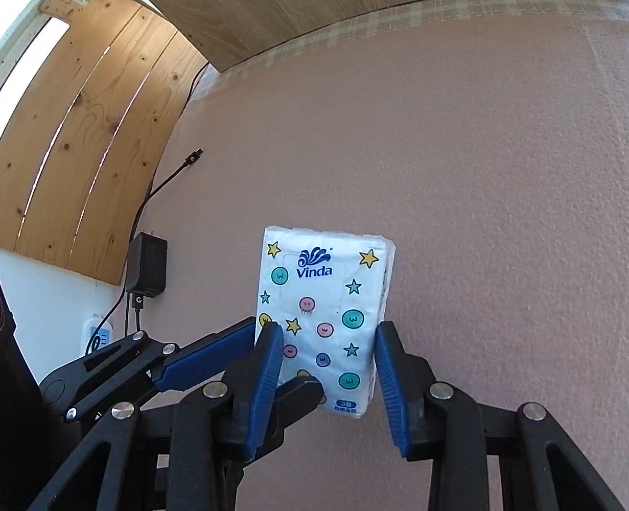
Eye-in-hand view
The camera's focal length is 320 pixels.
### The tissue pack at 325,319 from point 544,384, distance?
11.5 cm

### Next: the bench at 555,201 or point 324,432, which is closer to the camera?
the bench at 555,201

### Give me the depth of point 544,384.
11.4 cm

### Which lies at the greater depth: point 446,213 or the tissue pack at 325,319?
point 446,213

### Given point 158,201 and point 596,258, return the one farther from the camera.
point 158,201

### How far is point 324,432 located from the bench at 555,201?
19.2 cm

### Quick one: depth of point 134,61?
37.7 cm

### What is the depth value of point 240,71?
38.0 cm

